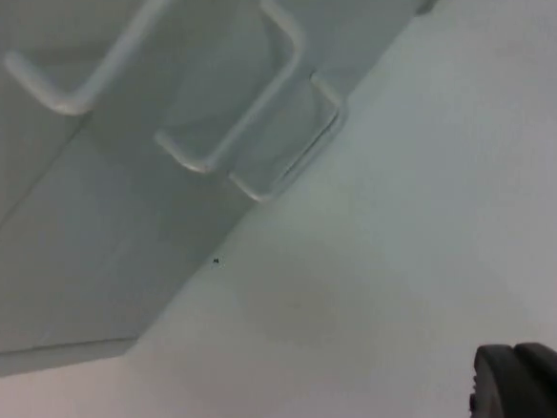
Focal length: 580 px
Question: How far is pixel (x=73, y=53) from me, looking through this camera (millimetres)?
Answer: 180 millimetres

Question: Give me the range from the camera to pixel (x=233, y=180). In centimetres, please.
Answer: 32.5 centimetres

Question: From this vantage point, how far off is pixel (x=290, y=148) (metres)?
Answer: 0.347 metres

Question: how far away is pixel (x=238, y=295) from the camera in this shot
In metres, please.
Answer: 0.367 metres

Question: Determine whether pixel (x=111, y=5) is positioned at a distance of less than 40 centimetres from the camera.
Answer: yes

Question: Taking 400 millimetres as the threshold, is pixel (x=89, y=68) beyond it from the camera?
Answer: no

